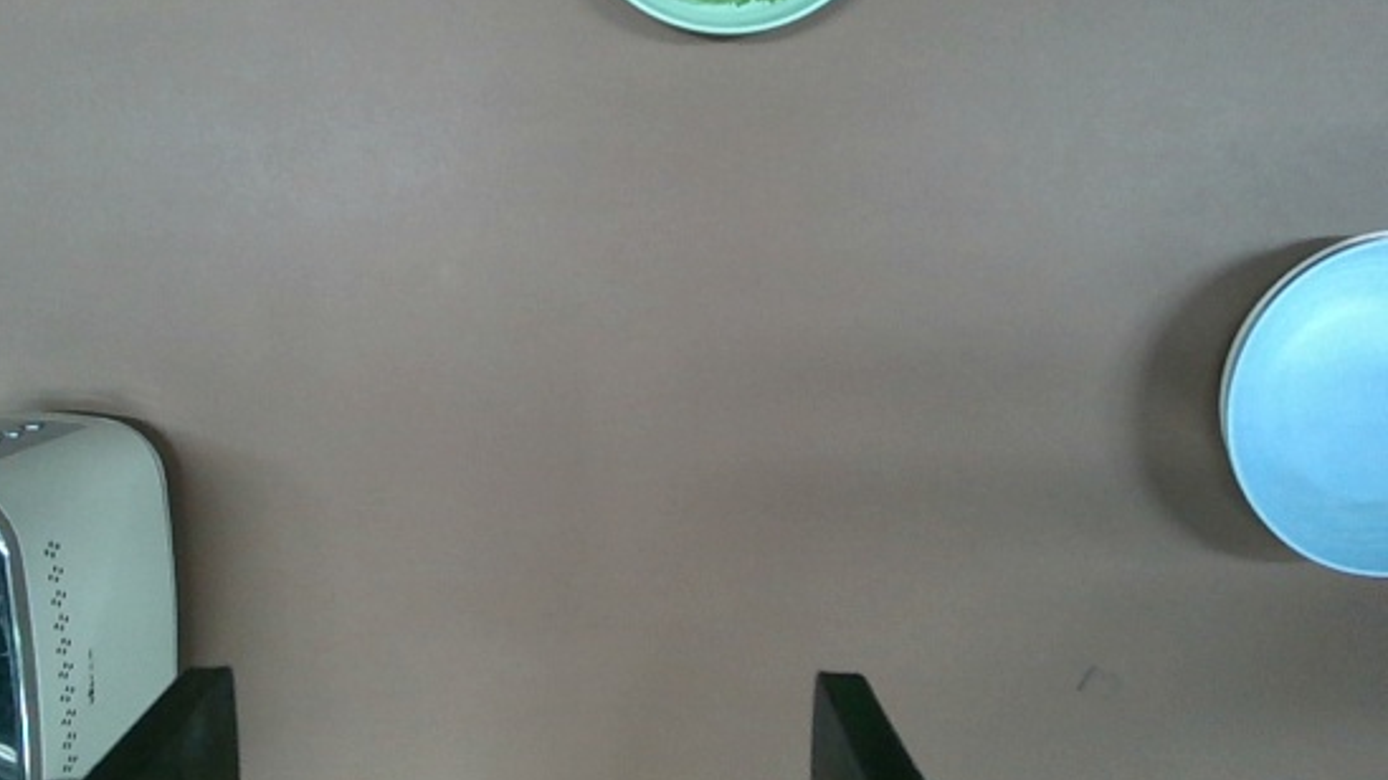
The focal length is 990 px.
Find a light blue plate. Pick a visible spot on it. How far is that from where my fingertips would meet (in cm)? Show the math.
Where the fingertips would meet: at (523, 731), depth: about 16.4 cm
Light blue plate: at (1305, 373), depth: about 59.4 cm
Forward = object depth - fingertip depth = 59.4 - 16.4 = 43.0 cm
Right of the fingertips: about 45.0 cm
Down from the fingertips: about -5.4 cm
Distance = sqrt(forward^2 + right^2 + down^2) = sqrt(43.0^2 + 45.0^2 + (-5.4)^2) = 62.5 cm
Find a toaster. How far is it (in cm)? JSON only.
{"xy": [16, 528], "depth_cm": 48.1}
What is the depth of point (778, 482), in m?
0.628
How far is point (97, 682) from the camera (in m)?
0.545
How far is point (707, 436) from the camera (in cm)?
62.6
